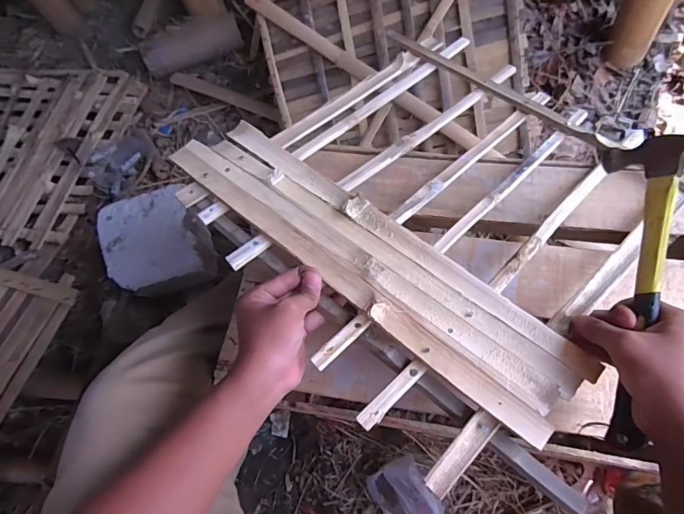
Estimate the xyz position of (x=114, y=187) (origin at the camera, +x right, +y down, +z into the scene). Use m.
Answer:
(-0.522, -0.157, 0.995)

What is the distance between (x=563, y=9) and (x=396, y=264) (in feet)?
3.479

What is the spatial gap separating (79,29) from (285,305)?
129.7 centimetres

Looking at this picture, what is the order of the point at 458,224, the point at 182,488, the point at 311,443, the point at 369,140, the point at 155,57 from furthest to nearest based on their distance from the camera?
the point at 155,57 → the point at 369,140 → the point at 311,443 → the point at 458,224 → the point at 182,488

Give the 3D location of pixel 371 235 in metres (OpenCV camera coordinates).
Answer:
(0.034, -0.023, 0.456)

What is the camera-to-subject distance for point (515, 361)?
36.0cm

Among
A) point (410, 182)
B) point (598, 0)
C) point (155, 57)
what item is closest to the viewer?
point (410, 182)

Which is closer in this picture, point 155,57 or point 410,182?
point 410,182

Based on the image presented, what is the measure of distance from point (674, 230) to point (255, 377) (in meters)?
0.512

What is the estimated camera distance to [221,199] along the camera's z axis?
0.493 meters

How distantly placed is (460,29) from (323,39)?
0.274 meters

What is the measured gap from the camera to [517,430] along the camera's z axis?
31.9 cm

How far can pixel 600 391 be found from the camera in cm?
41.1

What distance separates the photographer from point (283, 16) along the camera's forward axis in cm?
89.8

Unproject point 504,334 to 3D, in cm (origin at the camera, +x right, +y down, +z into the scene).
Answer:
(15.7, 7.5, 37.7)

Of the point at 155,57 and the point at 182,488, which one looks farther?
the point at 155,57

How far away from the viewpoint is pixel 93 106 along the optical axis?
113.3 cm

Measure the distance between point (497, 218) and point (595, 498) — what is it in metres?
0.520

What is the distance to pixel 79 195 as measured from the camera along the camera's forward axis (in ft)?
3.296

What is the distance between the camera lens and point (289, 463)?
0.734 m

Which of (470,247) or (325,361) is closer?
(325,361)

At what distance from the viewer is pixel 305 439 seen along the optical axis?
74.2 centimetres

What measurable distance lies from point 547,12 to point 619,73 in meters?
0.256
